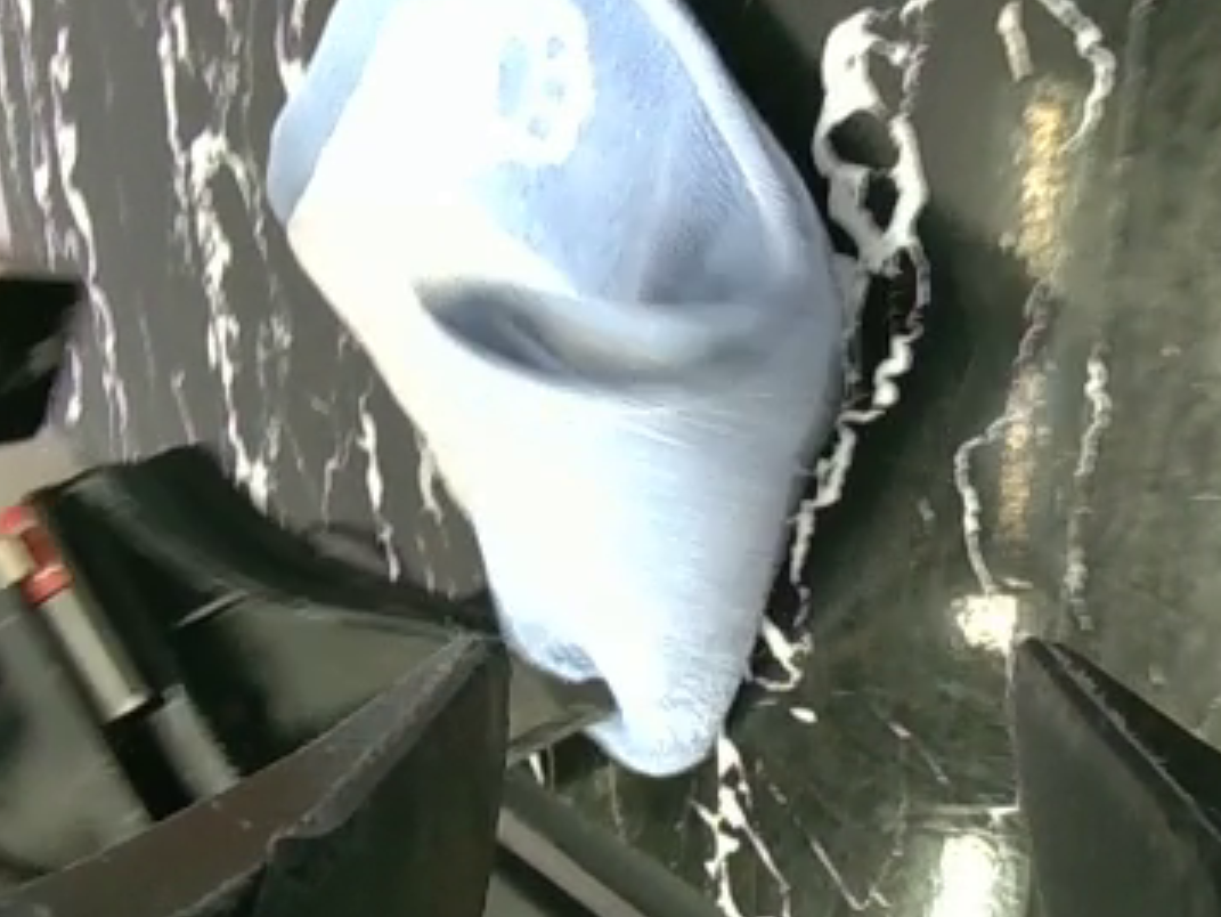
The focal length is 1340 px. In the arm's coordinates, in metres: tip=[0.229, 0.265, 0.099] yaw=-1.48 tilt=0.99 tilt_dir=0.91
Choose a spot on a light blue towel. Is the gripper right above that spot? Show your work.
Light blue towel: at (535, 196)
Spot straight below the gripper: (1183, 519)
Gap right in the image ~ -0.140 m
Gap up in the image ~ 0.045 m
Image right, in the arm's axes = (cos(yaw), sin(yaw)) = (cos(-1.48), sin(-1.48)) = (0.091, -0.996)
Image up, in the arm's axes = (-sin(yaw), cos(yaw)) = (0.996, 0.091)
Move = gap right * image right + gap up * image up = -0.140 * (0.091, -0.996) + 0.045 * (0.996, 0.091) = (0.032, 0.144) m
Target = tip + move = (0.229, 0.265) + (0.032, 0.144) = (0.261, 0.409) m
Distance to move = sqrt(0.032**2 + 0.144**2) = 0.148 m
Lined up (within 0.02 m)? 0.148 >= 0.02, so no
